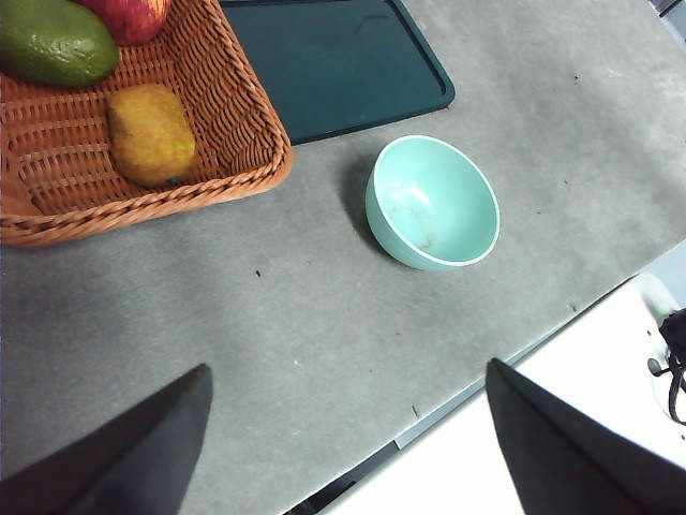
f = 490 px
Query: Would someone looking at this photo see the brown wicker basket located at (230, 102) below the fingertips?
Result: No.
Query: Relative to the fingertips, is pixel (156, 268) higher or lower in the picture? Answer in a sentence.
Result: In the picture, pixel (156, 268) appears higher than the fingertips.
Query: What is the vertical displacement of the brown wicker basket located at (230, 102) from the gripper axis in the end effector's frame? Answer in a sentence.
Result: On the wrist cam picture, the brown wicker basket is away from where the fingers aim, vertically, by 2.1 in up.
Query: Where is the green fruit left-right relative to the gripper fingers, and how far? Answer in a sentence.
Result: The TCP must translate sideways to align with the green fruit, by 7.5 in left.
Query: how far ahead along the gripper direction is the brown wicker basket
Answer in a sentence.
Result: Along the tool axis, the brown wicker basket sits beyond the tool tip by 10.9 in.
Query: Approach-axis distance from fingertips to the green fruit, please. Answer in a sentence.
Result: Depth-wise, along the approach, the green fruit lies in front of the fingers by 9.2 in.
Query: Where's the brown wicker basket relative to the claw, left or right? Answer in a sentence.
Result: The lateral correction needed for the brown wicker basket is to the left.
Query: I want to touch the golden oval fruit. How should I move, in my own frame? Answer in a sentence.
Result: Reaching the golden oval fruit means the fingers travel 5.2 in left, 1.4 in up and 8.9 in forward.
